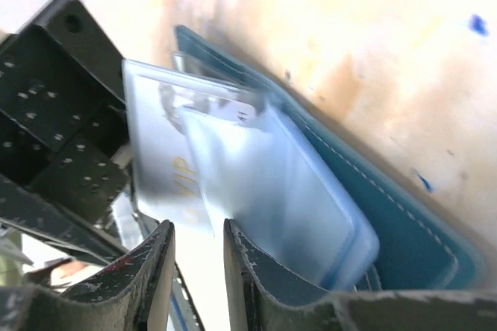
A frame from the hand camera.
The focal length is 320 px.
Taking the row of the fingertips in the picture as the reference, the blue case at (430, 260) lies below it.
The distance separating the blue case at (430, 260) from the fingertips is 0.09 m.
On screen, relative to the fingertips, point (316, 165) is higher.
